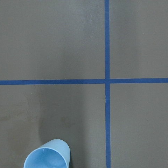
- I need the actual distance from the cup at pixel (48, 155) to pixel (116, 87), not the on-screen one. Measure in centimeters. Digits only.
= 20.5
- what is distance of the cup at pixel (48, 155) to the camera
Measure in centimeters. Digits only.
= 34.3
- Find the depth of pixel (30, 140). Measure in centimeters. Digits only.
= 36.0
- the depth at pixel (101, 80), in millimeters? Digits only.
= 350
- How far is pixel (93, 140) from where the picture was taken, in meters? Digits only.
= 0.349
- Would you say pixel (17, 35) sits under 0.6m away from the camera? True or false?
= true
